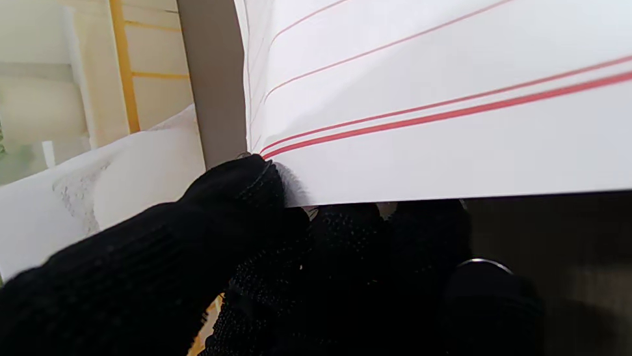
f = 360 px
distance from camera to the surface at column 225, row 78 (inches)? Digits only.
11
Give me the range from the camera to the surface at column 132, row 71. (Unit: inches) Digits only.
14
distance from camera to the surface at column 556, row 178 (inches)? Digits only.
3
